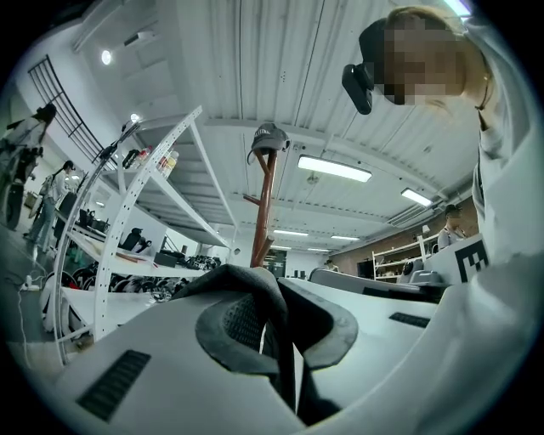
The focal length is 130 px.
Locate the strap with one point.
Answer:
(246, 284)

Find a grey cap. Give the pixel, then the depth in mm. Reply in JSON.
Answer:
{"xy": [268, 136], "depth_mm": 398}

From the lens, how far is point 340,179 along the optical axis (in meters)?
2.34

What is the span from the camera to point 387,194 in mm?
2428

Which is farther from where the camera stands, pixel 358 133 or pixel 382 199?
pixel 382 199

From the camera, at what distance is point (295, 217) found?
4.11 meters

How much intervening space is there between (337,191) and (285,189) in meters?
1.20

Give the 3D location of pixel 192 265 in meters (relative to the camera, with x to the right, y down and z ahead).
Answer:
(-0.766, 0.474, 1.093)

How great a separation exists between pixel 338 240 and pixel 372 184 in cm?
310.0

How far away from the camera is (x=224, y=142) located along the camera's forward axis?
1.84 metres

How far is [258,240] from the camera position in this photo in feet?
1.06

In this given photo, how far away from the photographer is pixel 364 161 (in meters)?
1.62

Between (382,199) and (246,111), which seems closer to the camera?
(246,111)

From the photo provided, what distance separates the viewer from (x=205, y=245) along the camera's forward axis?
7.115 ft

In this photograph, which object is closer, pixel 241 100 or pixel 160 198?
pixel 160 198

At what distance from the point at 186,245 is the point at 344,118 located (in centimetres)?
610.5

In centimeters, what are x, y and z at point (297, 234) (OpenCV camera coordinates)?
(95.1, 64.8, 452.2)

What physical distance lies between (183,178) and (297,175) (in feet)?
6.41

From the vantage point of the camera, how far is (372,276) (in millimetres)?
3901
